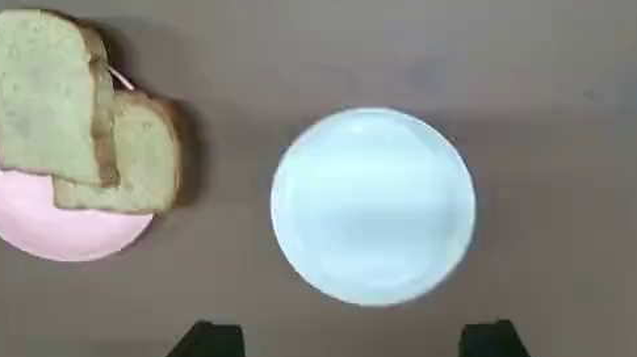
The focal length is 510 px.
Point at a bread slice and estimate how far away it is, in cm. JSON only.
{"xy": [46, 74], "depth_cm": 41.7}
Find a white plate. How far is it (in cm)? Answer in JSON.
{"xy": [373, 205], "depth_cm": 47.8}
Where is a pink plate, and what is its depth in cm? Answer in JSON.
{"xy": [11, 202], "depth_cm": 47.6}
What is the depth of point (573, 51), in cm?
44.6
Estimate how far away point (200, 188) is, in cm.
48.5
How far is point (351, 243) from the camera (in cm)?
48.2
